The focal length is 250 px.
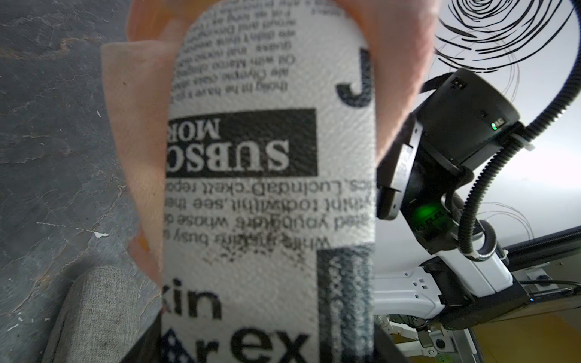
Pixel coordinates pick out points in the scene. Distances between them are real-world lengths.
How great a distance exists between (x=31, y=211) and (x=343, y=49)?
0.281 m

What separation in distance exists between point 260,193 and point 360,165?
0.086 ft

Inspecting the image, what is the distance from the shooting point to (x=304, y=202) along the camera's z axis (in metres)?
0.063

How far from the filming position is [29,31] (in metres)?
0.245

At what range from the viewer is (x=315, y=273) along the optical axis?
0.064m

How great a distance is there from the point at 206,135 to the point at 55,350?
229 millimetres

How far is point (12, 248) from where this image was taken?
179 millimetres

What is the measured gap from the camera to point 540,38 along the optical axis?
57.7 centimetres

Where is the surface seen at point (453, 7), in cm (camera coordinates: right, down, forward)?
(36.2, -36.8, 58.5)

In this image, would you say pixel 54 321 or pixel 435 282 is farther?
pixel 435 282

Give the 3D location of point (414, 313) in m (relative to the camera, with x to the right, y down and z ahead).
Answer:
(0.214, 0.215, 0.477)

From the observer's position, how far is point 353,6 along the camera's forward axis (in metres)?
0.068

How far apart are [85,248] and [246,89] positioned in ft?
0.891

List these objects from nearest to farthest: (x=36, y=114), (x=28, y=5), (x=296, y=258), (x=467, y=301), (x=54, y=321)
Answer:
(x=296, y=258) → (x=54, y=321) → (x=36, y=114) → (x=28, y=5) → (x=467, y=301)

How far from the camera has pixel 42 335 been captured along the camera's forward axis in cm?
18.2

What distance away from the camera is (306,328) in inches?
2.56

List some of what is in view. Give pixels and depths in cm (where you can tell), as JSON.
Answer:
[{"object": "case", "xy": [267, 173], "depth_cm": 6.2}, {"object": "cloth", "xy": [137, 127]}]
